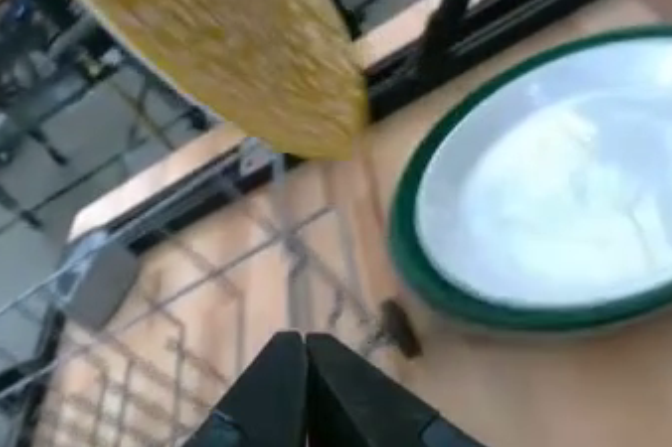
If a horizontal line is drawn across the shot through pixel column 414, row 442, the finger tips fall above it.
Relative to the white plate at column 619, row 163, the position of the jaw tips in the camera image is lower.
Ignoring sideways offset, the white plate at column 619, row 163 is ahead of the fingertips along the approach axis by 32.7 cm.
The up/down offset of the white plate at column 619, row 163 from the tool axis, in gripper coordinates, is 3.9 cm down.
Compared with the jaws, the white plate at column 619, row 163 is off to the right.
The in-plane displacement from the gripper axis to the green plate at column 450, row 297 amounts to 12.1 cm right and 11.8 cm down.
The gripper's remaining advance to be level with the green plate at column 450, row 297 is 28.6 cm.
